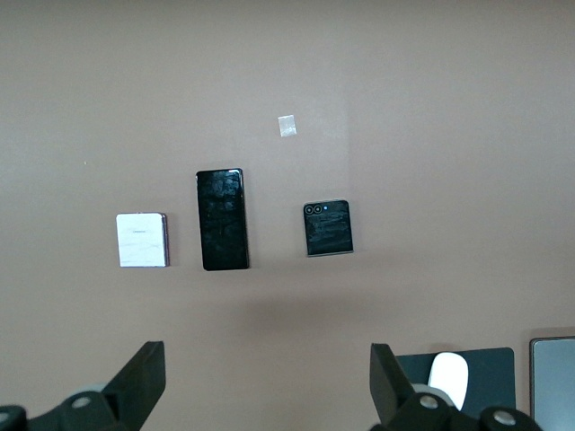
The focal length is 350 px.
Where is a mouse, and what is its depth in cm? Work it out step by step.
Position in the image: (448, 376)
Opposite edges: (430, 375), (467, 383)
Size in the image = √((467 − 430)² + (383 − 375)²) = 38 px
True size ≈ 5.9 cm
Depth = focal length × true size / size in the image = 350 × 5.9 / 38 = 54.3 cm
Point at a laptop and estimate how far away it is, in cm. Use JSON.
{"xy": [553, 382], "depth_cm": 54.9}
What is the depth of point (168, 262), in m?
0.558
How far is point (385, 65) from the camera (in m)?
0.517
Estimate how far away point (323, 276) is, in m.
0.552
